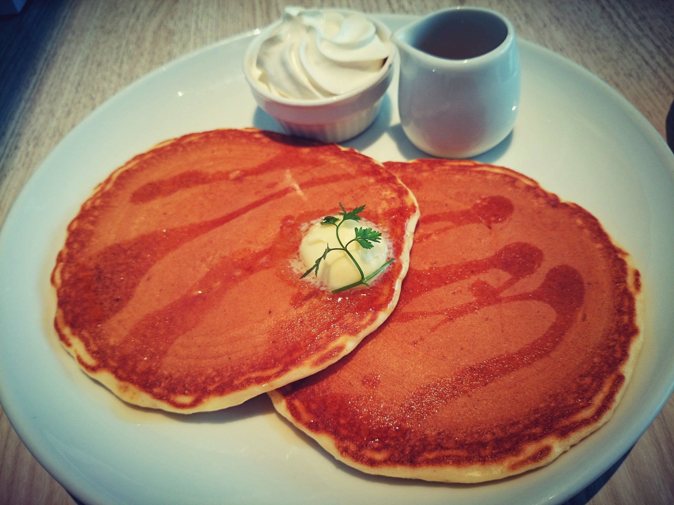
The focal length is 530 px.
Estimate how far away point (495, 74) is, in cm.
21.4
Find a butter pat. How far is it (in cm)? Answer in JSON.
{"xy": [339, 259], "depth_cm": 19.6}
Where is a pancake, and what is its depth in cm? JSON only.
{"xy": [482, 337], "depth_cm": 18.5}
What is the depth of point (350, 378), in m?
0.185
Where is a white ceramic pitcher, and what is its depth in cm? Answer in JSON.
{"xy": [457, 81], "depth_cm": 21.4}
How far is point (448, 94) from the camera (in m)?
0.220
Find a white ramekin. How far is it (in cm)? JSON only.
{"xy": [323, 109], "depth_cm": 23.8}
